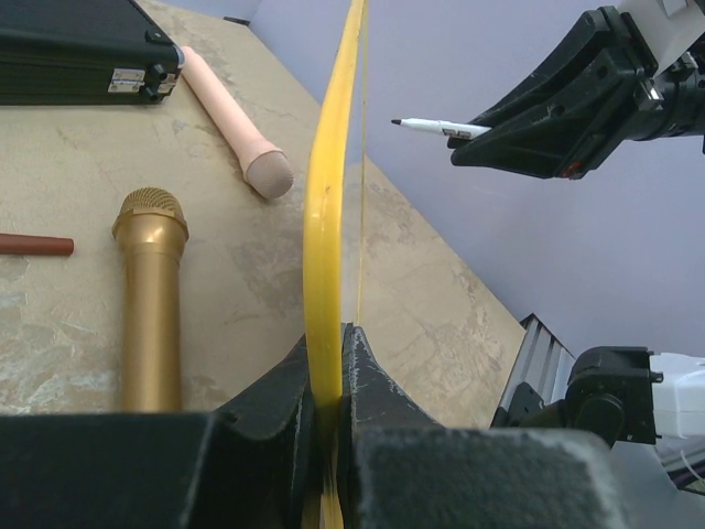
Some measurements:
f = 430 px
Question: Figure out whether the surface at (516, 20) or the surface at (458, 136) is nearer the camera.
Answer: Between the surface at (458, 136) and the surface at (516, 20), the one that comes first in depth is the surface at (458, 136).

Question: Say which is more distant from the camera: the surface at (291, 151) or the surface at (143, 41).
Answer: Between the surface at (291, 151) and the surface at (143, 41), the one lying at greater depth is the surface at (291, 151).

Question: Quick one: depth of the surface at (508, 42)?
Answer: The depth at the surface at (508, 42) is 60.9 centimetres.

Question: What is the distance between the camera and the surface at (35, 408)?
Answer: From the viewpoint of this photo, the surface at (35, 408) is 22.2 centimetres away.

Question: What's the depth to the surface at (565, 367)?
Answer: The estimated depth of the surface at (565, 367) from the camera is 65.3 centimetres.

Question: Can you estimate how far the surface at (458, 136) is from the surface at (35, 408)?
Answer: Going straight from the surface at (35, 408) to the surface at (458, 136) covers 30.8 centimetres.

